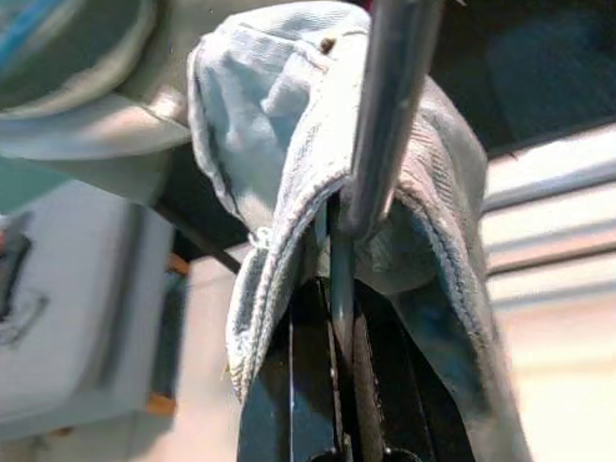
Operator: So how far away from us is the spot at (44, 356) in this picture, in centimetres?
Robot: 85.1 centimetres
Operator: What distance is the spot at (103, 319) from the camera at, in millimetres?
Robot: 850 millimetres
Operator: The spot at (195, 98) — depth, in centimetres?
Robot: 18.9 centimetres
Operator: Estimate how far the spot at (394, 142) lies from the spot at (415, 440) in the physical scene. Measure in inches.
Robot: 1.5 inches
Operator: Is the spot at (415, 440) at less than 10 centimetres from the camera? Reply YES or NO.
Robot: YES
